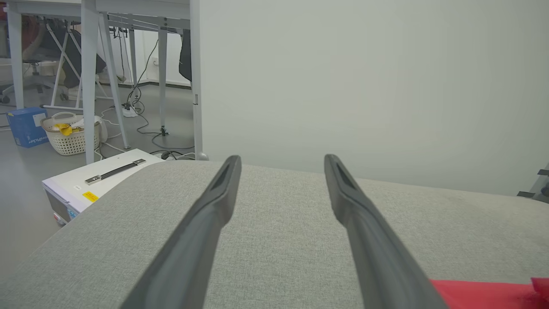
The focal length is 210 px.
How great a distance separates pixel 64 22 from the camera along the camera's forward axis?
4.670 feet

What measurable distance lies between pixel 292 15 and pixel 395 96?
348 mm

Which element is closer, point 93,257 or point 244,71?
point 93,257

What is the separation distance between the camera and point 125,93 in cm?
193.2

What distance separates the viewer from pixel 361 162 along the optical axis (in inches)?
25.73

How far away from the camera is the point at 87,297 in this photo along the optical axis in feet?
0.621

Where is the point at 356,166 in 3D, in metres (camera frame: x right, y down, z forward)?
(0.264, 0.059, 0.660)

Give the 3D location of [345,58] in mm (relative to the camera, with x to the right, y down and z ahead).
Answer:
(190, -234, 545)

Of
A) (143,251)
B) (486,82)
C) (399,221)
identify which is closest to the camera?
(143,251)

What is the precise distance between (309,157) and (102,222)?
0.528 metres

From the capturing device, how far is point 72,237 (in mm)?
252

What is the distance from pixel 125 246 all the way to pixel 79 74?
2.052m

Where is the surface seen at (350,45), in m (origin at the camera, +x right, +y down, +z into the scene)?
(0.197, -0.262, 0.532)

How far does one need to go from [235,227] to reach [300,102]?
42.0 cm

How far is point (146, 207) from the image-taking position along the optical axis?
0.311 m

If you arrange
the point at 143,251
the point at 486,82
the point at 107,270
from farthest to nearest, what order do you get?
1. the point at 486,82
2. the point at 143,251
3. the point at 107,270

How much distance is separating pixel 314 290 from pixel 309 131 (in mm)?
466

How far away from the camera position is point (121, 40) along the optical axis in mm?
1737

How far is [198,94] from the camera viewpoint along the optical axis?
2.078 ft

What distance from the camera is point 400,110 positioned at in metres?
0.577

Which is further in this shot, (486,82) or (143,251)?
(486,82)

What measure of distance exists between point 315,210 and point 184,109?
1799mm
